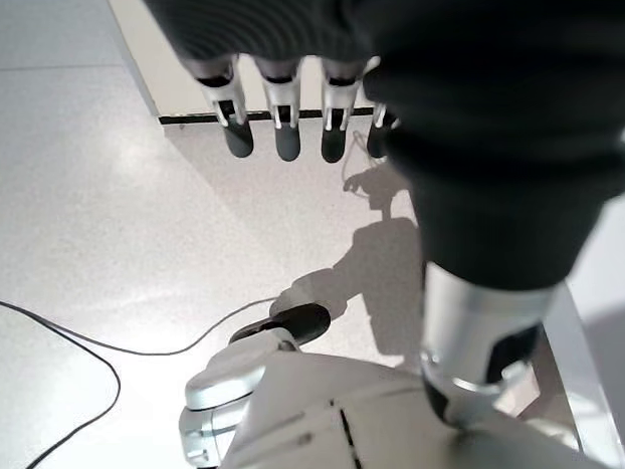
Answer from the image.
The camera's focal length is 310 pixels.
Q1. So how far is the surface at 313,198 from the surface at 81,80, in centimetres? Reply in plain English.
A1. About 59.2 centimeters apart.

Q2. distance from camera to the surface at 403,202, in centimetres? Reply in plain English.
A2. Somewhere near 74.6 centimeters.

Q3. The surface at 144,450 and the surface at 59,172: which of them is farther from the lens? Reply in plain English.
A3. The surface at 59,172 lies farther out.

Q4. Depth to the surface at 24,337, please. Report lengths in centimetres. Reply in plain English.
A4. Roughly 55.2 centimeters from the viewpoint.

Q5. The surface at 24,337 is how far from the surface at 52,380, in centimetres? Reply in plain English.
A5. Around 9.5 centimeters, point to point.

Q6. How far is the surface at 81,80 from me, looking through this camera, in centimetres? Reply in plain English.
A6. The camera is 74.4 centimeters from the surface at 81,80.

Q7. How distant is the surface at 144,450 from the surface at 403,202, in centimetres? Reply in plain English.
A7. Roughly 71.1 centimeters.

